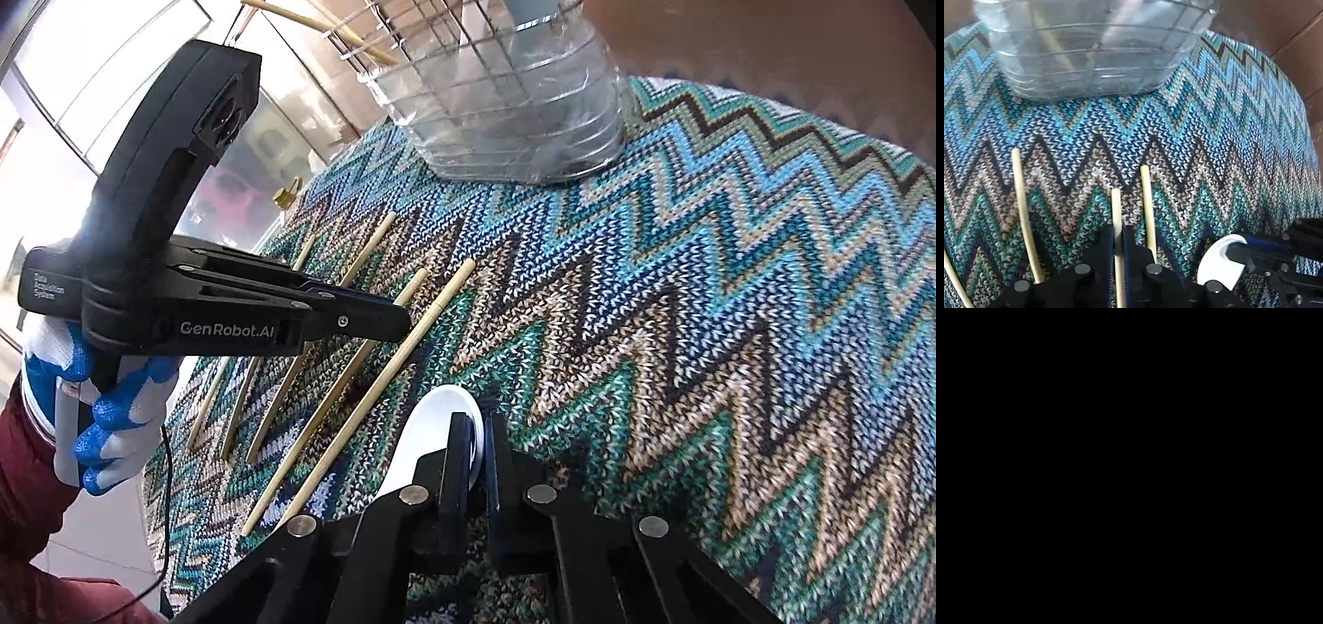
Is the camera more than 9 cm away from the zigzag knit cloth at pixel 1216,142? Yes.
How far away does pixel 1027,213 sit from the point where this was shot? Roughly is fine. Roughly 11 cm.
What's the camera depth reading for pixel 1122,23? Roughly is fine. Roughly 8 cm.
I'd like the distance from the camera to pixel 1152,200. Roughly is fine. Roughly 13 cm.
In this picture, how far from the camera is pixel 1029,220? Roughly is fine. Roughly 11 cm.
closest to cam between pixel 993,126 and pixel 1212,204? Pixel 993,126.
Where along the depth axis is pixel 1010,241, counting from the camera? Roughly is fine. Roughly 10 cm.
